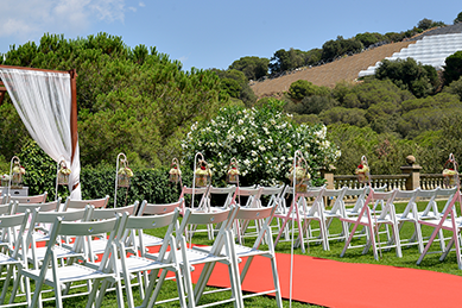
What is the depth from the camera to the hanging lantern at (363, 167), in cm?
680.5
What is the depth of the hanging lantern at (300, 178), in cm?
484.0
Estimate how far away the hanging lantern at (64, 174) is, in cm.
801.6
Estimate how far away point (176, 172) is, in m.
7.252
